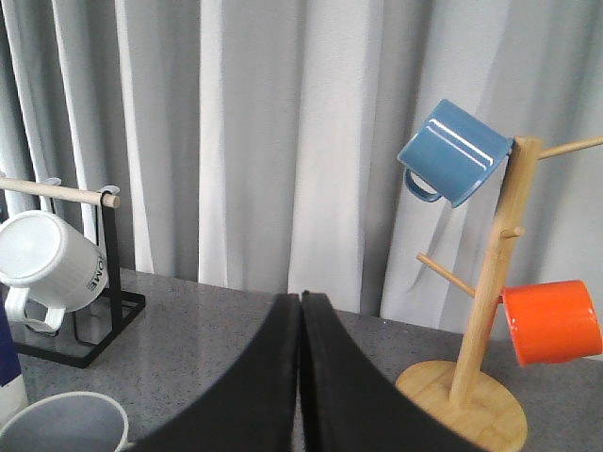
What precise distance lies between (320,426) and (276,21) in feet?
1.780

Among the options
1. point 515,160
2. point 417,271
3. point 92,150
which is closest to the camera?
point 515,160

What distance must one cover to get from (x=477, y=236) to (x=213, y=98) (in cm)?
36.2

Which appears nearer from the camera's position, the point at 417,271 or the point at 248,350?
the point at 248,350

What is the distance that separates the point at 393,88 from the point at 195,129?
10.59 inches

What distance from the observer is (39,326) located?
476 mm

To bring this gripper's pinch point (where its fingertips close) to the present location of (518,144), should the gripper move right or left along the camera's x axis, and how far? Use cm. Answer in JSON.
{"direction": "right", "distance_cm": 17.5}

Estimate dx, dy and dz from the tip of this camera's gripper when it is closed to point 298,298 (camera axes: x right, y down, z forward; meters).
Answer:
(-0.003, -0.010, 0.003)

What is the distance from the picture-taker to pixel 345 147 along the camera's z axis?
554 mm

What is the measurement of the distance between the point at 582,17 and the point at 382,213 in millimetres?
304

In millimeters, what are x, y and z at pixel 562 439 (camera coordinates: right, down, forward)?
(261, 222, 462)

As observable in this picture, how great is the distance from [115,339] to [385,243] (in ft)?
1.180

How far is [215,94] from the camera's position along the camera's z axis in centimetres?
55.9

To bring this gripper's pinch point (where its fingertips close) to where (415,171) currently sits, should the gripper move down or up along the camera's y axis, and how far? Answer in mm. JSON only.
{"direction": "up", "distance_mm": 69}

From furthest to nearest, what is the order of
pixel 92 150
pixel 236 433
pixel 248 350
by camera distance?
pixel 92 150 > pixel 248 350 > pixel 236 433

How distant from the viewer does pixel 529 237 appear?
0.583 m

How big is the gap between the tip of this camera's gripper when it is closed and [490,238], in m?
0.339

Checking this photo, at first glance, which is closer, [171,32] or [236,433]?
[236,433]

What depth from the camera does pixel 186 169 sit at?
0.667 metres

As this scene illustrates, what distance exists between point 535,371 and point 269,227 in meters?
0.376

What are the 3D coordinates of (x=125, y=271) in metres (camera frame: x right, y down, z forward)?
(-0.258, 0.085, 0.698)

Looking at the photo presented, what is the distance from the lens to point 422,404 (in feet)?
1.560

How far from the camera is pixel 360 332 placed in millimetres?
598

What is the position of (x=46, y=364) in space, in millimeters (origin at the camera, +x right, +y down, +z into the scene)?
(-268, 160, 500)

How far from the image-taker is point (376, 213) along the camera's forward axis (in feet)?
2.012

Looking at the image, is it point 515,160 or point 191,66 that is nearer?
point 515,160

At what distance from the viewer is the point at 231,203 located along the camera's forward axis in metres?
0.626
